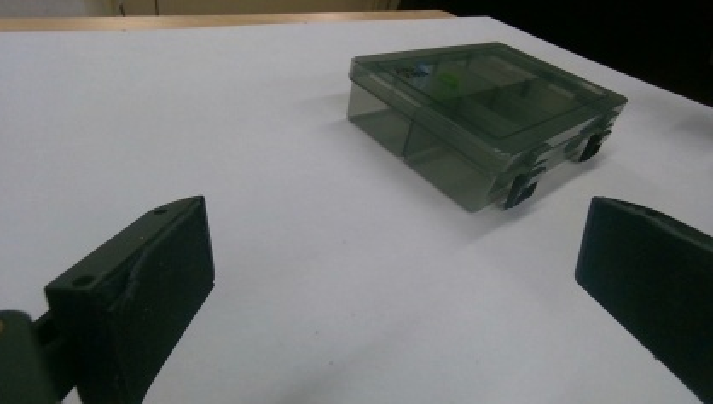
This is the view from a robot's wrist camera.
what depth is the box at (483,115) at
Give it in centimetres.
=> About 24.8 cm.
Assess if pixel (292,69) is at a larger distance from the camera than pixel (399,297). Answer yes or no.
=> Yes.
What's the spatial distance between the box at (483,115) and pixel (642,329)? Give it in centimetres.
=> About 19.0 cm.
